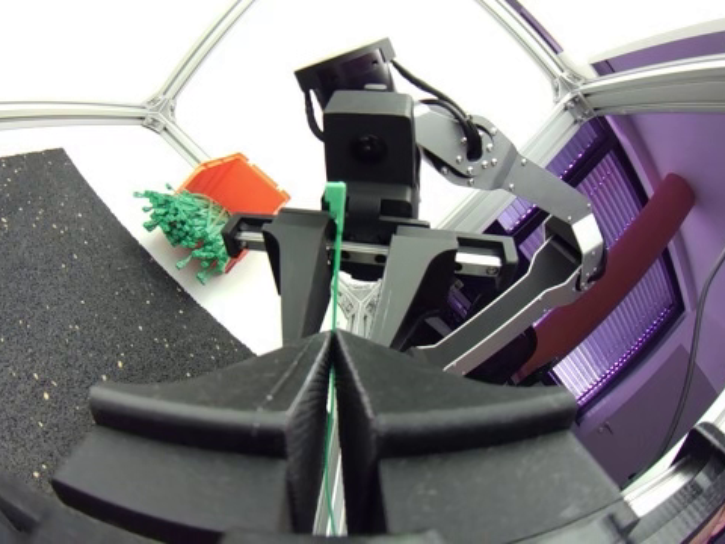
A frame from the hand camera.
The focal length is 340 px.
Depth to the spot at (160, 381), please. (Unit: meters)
Depth: 0.292 meters.
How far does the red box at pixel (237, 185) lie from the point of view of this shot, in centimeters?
About 62.4 centimeters from the camera.
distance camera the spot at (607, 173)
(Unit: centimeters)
Estimated at 222.6 centimeters.
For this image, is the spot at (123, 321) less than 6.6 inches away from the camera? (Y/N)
N
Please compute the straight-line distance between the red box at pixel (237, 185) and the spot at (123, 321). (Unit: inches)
Around 15.7 inches, point to point.
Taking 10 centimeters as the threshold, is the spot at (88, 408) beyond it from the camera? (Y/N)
Y
